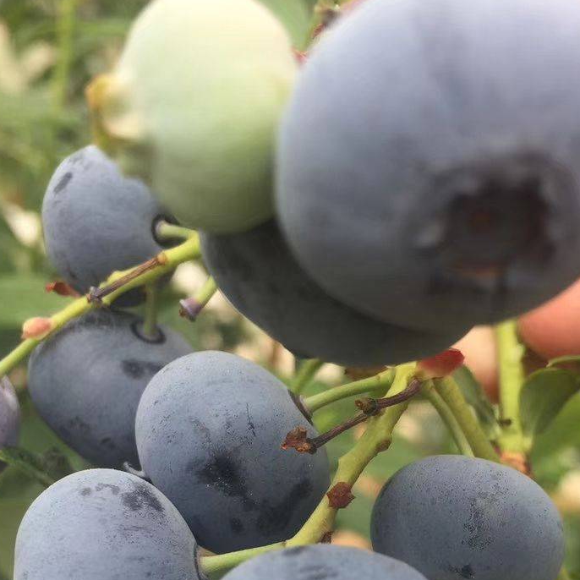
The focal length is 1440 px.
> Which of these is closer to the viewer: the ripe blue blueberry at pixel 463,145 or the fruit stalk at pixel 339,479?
the ripe blue blueberry
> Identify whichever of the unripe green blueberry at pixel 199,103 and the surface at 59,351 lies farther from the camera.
the surface at 59,351
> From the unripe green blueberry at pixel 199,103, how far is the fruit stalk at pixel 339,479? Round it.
1 inch
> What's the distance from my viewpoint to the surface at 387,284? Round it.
3 inches
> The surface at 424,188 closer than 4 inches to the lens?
yes
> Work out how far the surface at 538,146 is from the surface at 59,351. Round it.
2 inches
